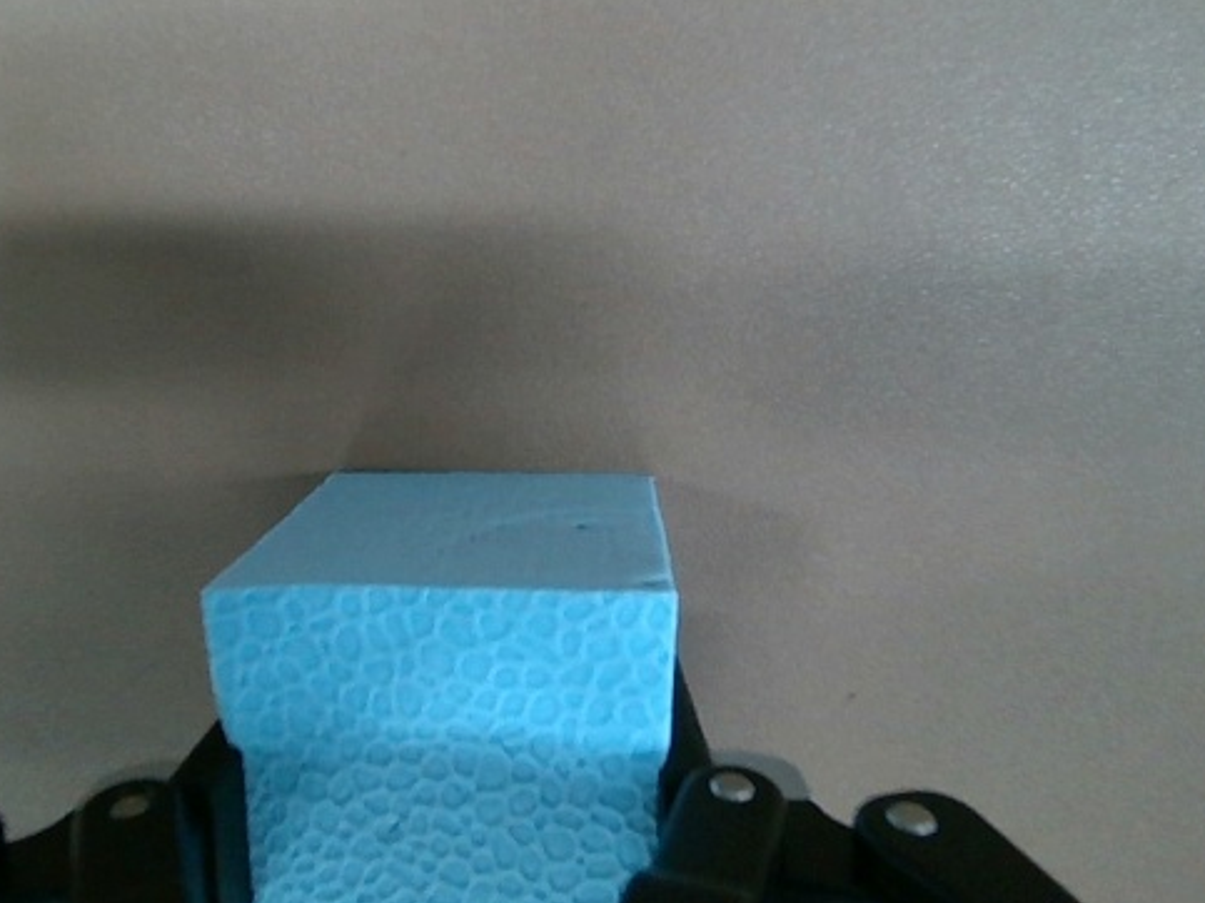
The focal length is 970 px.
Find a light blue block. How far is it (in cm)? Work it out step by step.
Position in the image: (442, 644)
Endpoints: (220, 708), (669, 708)
Size in pixels = 669 - 220 = 449 px
Actual size ≈ 5.7 cm
Depth = focal length * actual size / size in pixels = 970 * 5.7 / 449 = 12.3 cm
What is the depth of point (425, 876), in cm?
12.5
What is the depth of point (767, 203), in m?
0.166
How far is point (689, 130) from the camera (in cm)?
16.6
